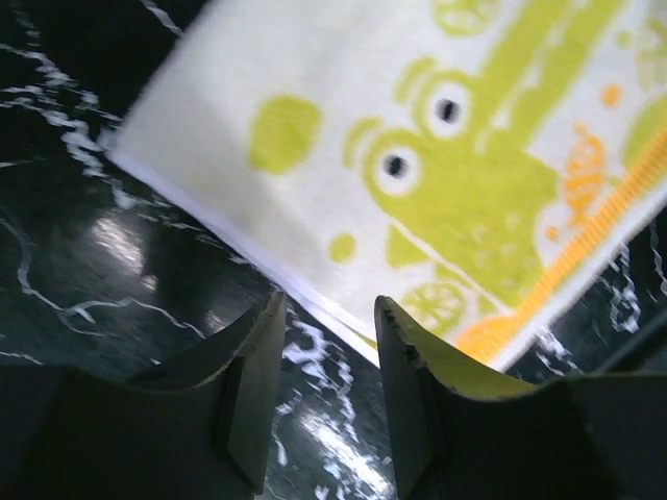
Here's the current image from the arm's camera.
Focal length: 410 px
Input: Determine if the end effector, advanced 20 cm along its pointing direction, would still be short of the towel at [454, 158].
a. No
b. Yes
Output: a.
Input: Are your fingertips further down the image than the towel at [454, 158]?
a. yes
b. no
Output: a.
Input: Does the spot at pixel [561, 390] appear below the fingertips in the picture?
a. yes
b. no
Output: a.
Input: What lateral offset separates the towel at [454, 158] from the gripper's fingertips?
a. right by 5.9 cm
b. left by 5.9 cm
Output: a.
